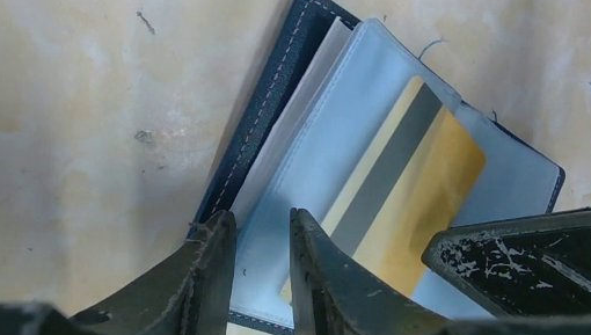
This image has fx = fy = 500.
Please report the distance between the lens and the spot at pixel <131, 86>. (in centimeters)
12.0
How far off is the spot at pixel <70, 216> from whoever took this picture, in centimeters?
11.8
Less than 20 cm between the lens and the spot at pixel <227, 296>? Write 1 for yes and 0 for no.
1
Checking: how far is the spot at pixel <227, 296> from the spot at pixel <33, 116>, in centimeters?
6.8
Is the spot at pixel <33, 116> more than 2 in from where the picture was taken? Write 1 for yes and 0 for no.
1
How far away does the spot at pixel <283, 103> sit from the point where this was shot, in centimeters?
14.0
